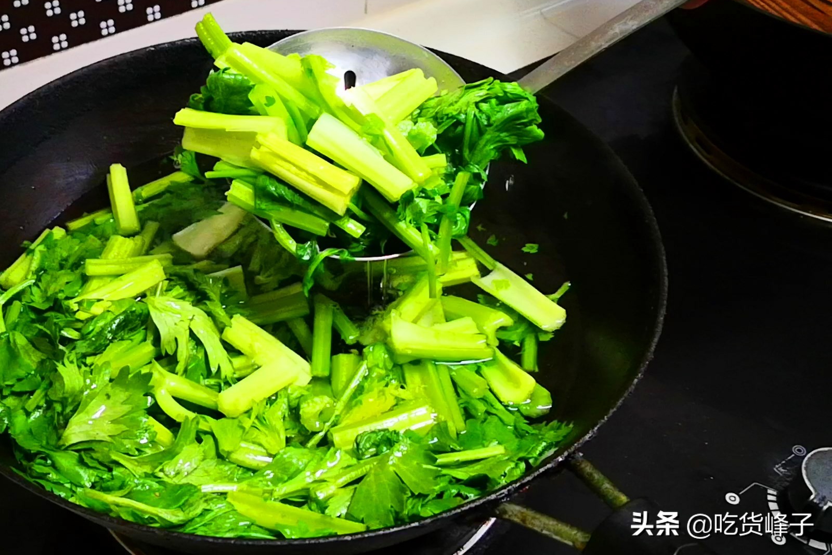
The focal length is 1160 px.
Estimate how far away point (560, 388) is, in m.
0.518
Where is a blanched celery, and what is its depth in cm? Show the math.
Location: (358, 156)
Edges: (313, 125), (406, 191)
Apparent size = sqrt((406 - 313)**2 + (191 - 125)**2) = 114 px
Actual size ~ 4.5 cm
Depth = focal length * actual size / apparent size = 1160 * 4.5 / 114 = 45.8 cm
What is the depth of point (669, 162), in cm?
62.0
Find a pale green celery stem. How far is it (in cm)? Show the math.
Location: (288, 515)
Edges: (229, 502), (366, 529)
Apparent size = sqrt((366 - 229)**2 + (529 - 502)**2) = 140 px
Actual size ~ 5.4 cm
Depth = focal length * actual size / apparent size = 1160 * 5.4 / 140 = 44.7 cm
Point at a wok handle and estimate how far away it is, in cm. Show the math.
Location: (610, 527)
Edges: (503, 503), (714, 553)
Apparent size = sqrt((714 - 503)**2 + (553 - 503)**2) = 217 px
Actual size ~ 7.6 cm
Depth = focal length * actual size / apparent size = 1160 * 7.6 / 217 = 40.6 cm
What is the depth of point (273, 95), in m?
0.476
